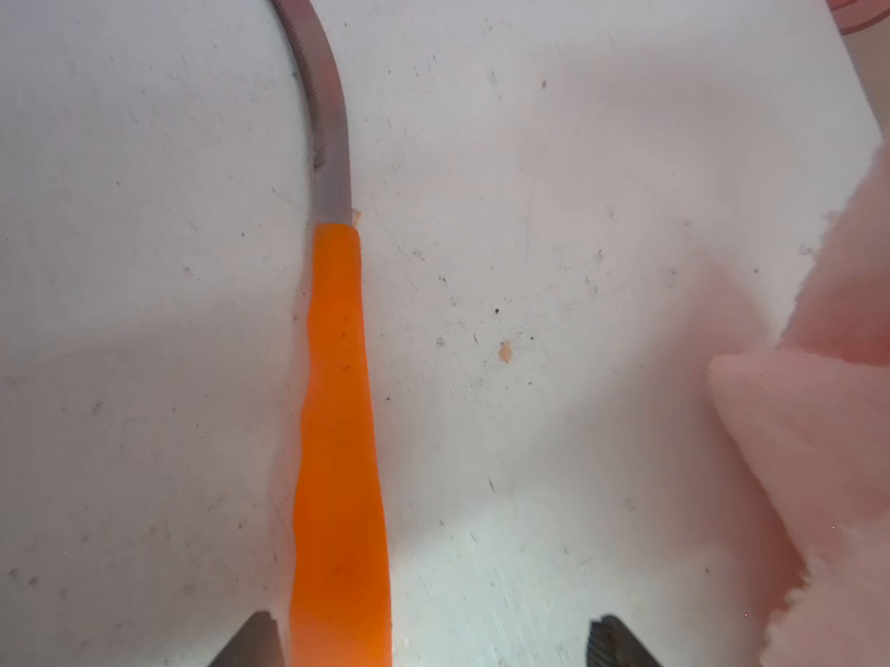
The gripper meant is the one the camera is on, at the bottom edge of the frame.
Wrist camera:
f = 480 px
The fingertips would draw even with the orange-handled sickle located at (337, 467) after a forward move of 2.1 inches.
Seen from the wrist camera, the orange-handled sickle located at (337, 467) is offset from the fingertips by 1.1 inches to the left.
